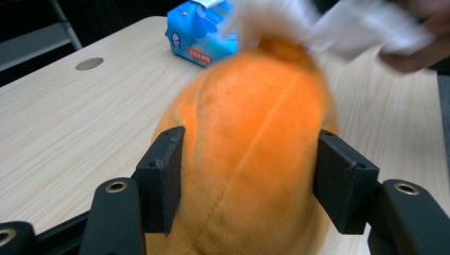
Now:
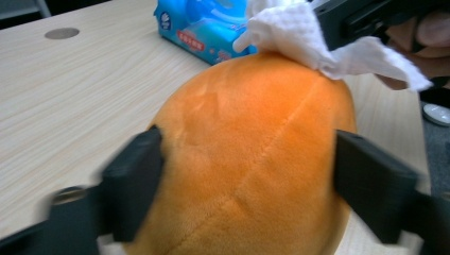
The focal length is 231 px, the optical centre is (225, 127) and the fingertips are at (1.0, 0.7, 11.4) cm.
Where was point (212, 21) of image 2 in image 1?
[217, 36]
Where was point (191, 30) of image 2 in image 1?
[199, 45]
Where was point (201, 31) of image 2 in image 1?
[208, 46]
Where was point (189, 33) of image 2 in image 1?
[197, 49]
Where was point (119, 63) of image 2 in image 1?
[139, 84]
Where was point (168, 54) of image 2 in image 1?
[181, 70]
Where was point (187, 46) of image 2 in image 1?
[197, 60]
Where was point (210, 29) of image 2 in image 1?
[216, 43]
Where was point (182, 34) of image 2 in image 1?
[191, 50]
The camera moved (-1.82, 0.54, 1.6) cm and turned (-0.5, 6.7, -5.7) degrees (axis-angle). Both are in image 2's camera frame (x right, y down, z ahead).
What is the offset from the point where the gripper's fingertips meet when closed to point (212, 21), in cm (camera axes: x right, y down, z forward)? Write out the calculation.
In image 1: (217, 36)
Lens distortion: small
With the camera's turn undone = (217, 36) rotated by (0.5, -6.7, 5.7) degrees = (199, 31)
Shift in x = 199 − 212 = -13 px
Pixels from centre = 199 − 225 = -26 px
Depth = (focal length × move right − pixels from centre × move ahead) ÷ shift = (231 × (-1.82) − (-26) × 1.6) ÷ (-13) = (-420.42 − (-41.6)) ÷ (-13) = -378.82 ÷ (-13) = 29.1 cm
Right of the camera = (x − centre x) × depth ÷ focal length = (212 − 225) × 29.1 ÷ 231 = -1.6 cm
Down from the camera = (y − centre y) × depth ÷ focal length = (21 − 127) × 29.1 ÷ 231 = -13.4 cm
From the fingertips = (right, down, depth) − fingertips = (-1.6, -13.4, 29.1) − (1.0, 0.7, 11.4) = (-2.6, -14.1, 17.7) cm
Between the fingers? no
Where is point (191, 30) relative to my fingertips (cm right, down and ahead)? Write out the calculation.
In image 1: (199, 45)
Lens distortion: small
With the camera's turn undone = (199, 45) rotated by (0.5, -6.7, 5.7) degrees = (180, 38)
Shift in x = 180 − 191 = -11 px
Pixels from centre = 180 − 225 = -45 px
Depth = (focal length × move right − pixels from centre × move ahead) ÷ shift = (231 × (-1.82) − (-45) × 1.6) ÷ (-11) = (-420.42 − (-72)) ÷ (-11) = -348.42 ÷ (-11) = 31.7 cm
Right of the camera = (x − centre x) × depth ÷ focal length = (191 − 225) × 31.7 ÷ 231 = -4.7 cm
Down from the camera = (y − centre y) × depth ÷ focal length = (30 − 127) × 31.7 ÷ 231 = -13.3 cm
From the fingertips = (right, down, depth) − fingertips = (-4.7, -13.3, 31.7) − (1.0, 0.7, 11.4) = (-5.7, -14.0, 20.3) cm
Between the fingers? no
